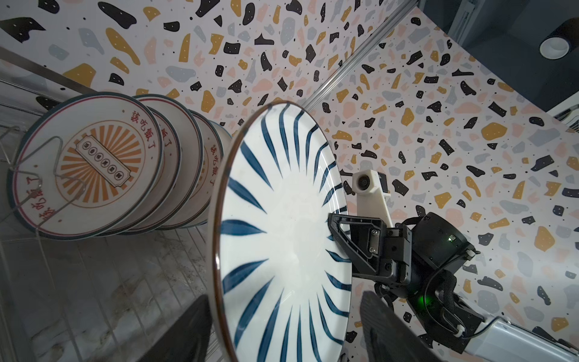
[request] Let me check the distance from the point at (153,323) to the point at (259,252). (in inches) Leave out the unit.
[reply] 10.5
[request] What's farther from the viewpoint: the point at (259,252) or the point at (514,182)?
[reply] point at (514,182)
[request] Say the depth of the point at (118,13). (in inches) Leave out the unit.
[reply] 13.6
[request] How much farther from the camera is the point at (476,154) than the point at (153,323)? (in inches) Leave out the unit.
[reply] 14.1
[request] I'd like the distance from the camera to the point at (331,55). (in inches) Leave out the unit.
[reply] 28.8
[request] Estimate the camera's range to the point at (468,57). (in inches) Leave out the unit.
[reply] 26.6
[request] I'd like to know the distance between the point at (331,55) and the point at (476,154). (in inches) Leave out the unit.
[reply] 22.2
